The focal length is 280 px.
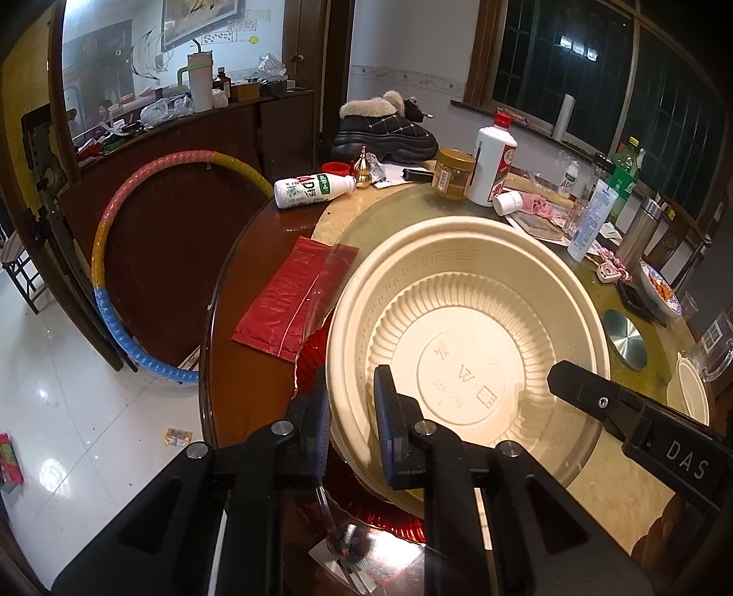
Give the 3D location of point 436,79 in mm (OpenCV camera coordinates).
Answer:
(498, -1319, 1247)

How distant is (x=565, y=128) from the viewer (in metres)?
1.00

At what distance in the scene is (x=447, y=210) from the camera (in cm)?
50.0

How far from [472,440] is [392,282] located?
9.3 cm

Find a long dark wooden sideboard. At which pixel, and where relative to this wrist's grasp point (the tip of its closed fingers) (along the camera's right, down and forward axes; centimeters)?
(275, 124), offset (-37.0, -87.3, 99.1)

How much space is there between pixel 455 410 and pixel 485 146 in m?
0.47

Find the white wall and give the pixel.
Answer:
(403, 51)

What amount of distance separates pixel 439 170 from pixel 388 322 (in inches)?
16.53

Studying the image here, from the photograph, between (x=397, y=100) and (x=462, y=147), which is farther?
(x=462, y=147)

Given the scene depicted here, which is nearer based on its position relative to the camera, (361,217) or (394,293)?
(394,293)

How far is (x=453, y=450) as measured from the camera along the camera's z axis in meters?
0.07

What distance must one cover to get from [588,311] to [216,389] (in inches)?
11.75

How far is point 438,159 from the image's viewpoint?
453 mm

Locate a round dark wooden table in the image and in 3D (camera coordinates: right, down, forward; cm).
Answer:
[237,284], at (-14.5, -2.0, 33.5)

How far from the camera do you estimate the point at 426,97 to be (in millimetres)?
1352

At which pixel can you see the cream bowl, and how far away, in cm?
(462, 349), 15.0 cm

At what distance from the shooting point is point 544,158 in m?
1.21

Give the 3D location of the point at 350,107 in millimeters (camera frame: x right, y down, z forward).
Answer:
(-5, -418, 510)

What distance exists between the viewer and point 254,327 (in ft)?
0.92

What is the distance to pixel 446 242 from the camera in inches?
5.51

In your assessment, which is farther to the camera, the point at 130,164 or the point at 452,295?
the point at 130,164

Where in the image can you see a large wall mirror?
(137, 59)
